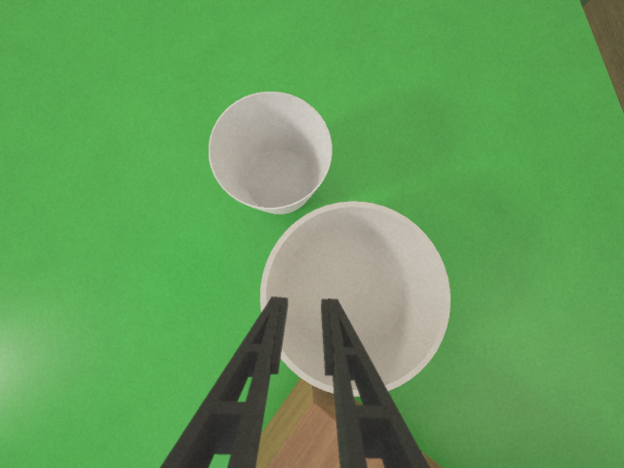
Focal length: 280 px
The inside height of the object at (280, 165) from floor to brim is 8 cm.
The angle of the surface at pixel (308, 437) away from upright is 90 deg.
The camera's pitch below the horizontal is 83 deg.
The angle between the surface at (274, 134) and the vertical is 9 deg.
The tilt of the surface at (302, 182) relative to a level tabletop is 0 deg.
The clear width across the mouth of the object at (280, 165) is 10 cm.
